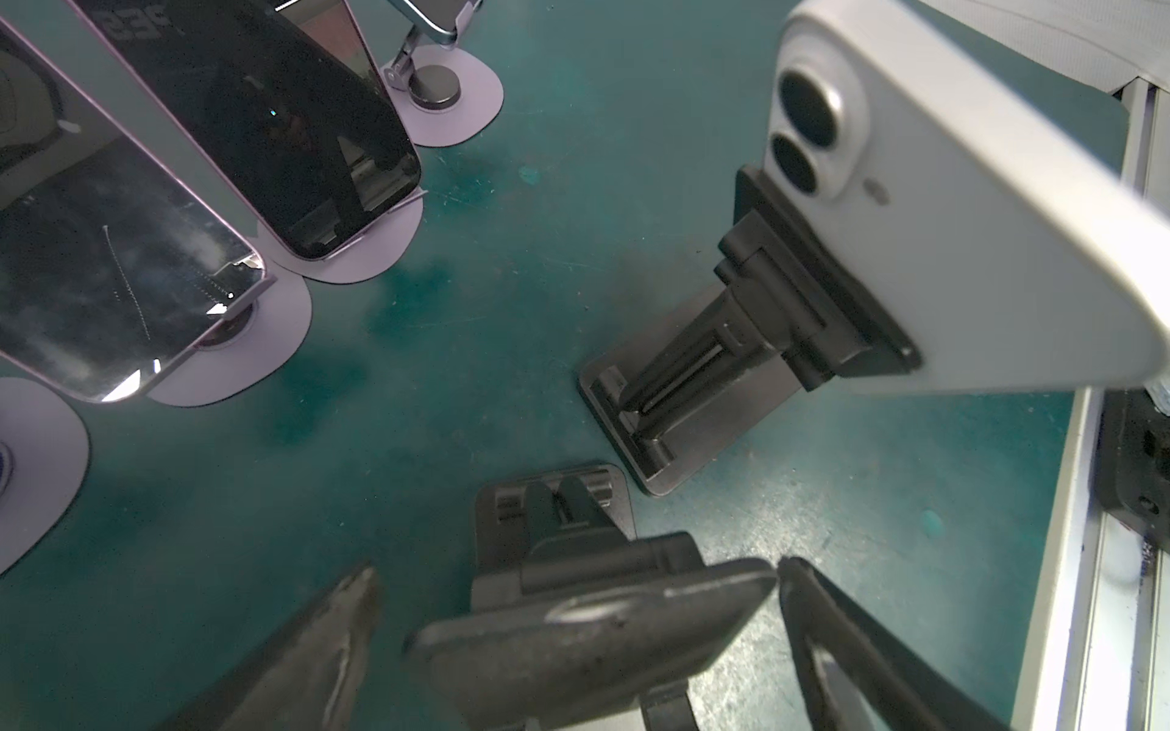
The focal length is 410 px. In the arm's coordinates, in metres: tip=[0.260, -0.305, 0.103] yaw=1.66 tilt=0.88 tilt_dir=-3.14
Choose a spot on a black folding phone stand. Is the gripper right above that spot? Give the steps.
Black folding phone stand: pixel (684, 387)
Going straight down, the gripper lands at: (573, 588)
Gap right in the picture ≈ 0.048 m
Gap up in the picture ≈ 0.060 m
Picture right, in the arm's axes = (cos(yaw), sin(yaw)) = (cos(1.66), sin(1.66)) = (-0.089, 0.996)
Picture up, in the arm's axes = (-sin(yaw), cos(yaw)) = (-0.996, -0.089)
Move = gap right · picture right + gap up · picture up = 0.048 · (-0.089, 0.996) + 0.060 · (-0.996, -0.089) = (-0.064, 0.042) m
Target = tip + move = (0.260, -0.305) + (-0.064, 0.042) = (0.196, -0.263) m
Length of the move = √((-0.064)² + 0.042²) = 0.077 m
Lined up (within 0.02 m)? 0.077 ≥ 0.02, so no
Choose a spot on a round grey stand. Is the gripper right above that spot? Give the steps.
Round grey stand: pixel (221, 369)
Going straight down, the gripper lands at: (573, 588)
Gap right in the picture ≈ -0.158 m
Gap up in the picture ≈ 0.080 m
Picture right, in the arm's axes = (cos(yaw), sin(yaw)) = (cos(1.66), sin(1.66)) = (-0.089, 0.996)
Picture up, in the arm's axes = (-sin(yaw), cos(yaw)) = (-0.996, -0.089)
Move = gap right · picture right + gap up · picture up = -0.158 · (-0.089, 0.996) + 0.080 · (-0.996, -0.089) = (-0.066, -0.164) m
Target = tip + move = (0.260, -0.305) + (-0.066, -0.164) = (0.194, -0.469) m
Length of the move = √((-0.066)² + (-0.164)²) = 0.177 m
Lined up (within 0.02 m)? 0.177 ≥ 0.02, so no
